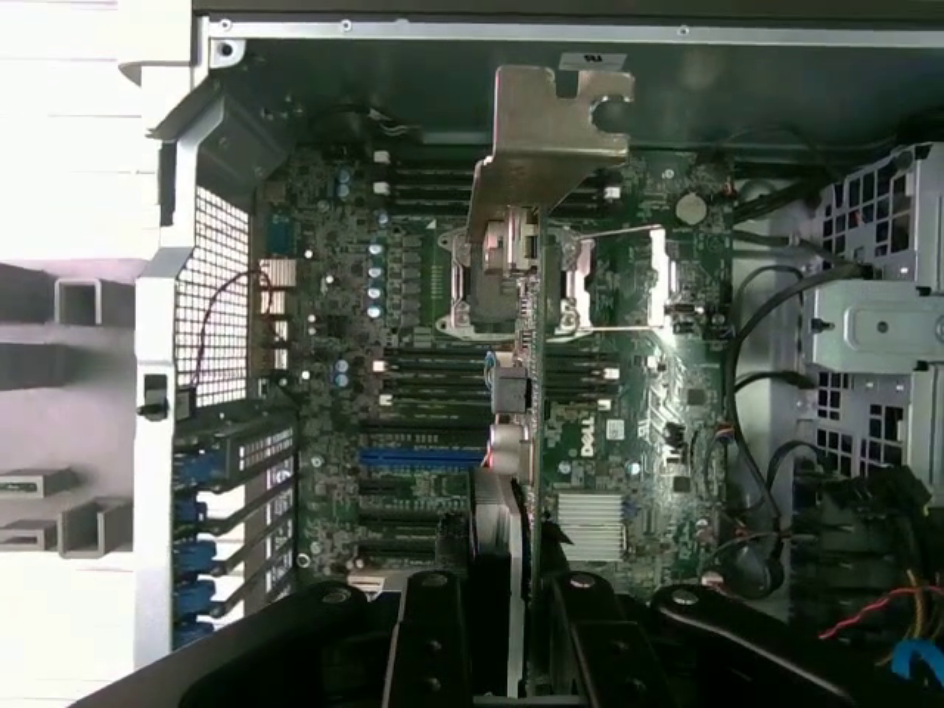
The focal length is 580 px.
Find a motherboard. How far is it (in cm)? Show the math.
Position in the image: (398, 338)
Edge pixels: (259, 361), (718, 376)
Span in pixels = √((718 − 259)² + (376 − 361)²) = 459 px
Physical span ≈ 29.8 cm
Distance from the camera = focal length × physical span / span in pixels = 580 × 29.8 / 459 = 37.7 cm
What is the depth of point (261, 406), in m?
0.362
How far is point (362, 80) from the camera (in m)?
0.287
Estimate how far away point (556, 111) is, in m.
0.104
